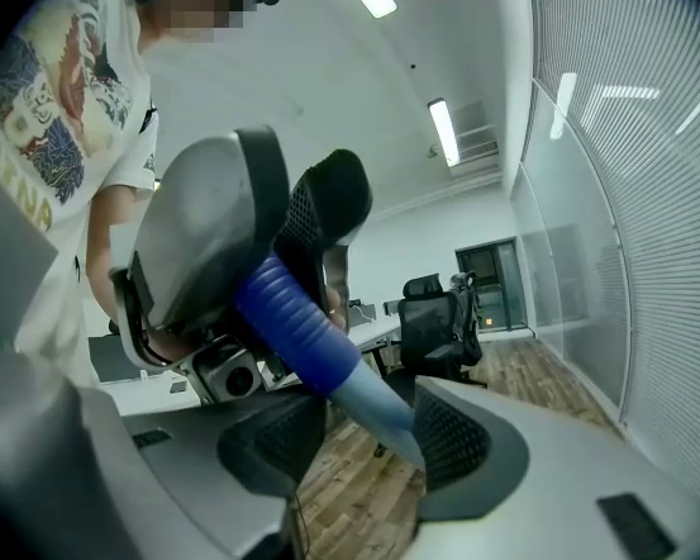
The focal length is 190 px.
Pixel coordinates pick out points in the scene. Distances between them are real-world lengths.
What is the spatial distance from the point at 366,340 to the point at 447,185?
3361 millimetres

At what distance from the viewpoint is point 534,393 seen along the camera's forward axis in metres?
1.09

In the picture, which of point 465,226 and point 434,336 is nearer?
point 434,336

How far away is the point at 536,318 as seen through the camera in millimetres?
2295

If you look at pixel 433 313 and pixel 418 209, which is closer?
pixel 433 313

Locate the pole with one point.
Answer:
(384,417)

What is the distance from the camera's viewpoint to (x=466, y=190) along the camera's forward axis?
3201 mm

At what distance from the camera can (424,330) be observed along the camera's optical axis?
4.465ft

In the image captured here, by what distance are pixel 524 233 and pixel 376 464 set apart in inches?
137.91

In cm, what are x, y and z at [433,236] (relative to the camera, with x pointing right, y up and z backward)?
(169.1, 90.9, -364.6)

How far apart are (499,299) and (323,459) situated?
393.6cm

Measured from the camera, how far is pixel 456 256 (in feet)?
11.24

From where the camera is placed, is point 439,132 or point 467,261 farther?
point 467,261

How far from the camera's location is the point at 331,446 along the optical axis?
1.20 m

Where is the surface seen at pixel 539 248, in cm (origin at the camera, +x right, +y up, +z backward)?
(245.2, 44.2, -180.5)

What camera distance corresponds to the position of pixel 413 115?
90.67 inches

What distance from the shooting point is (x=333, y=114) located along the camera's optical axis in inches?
88.48

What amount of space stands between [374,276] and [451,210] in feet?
7.21
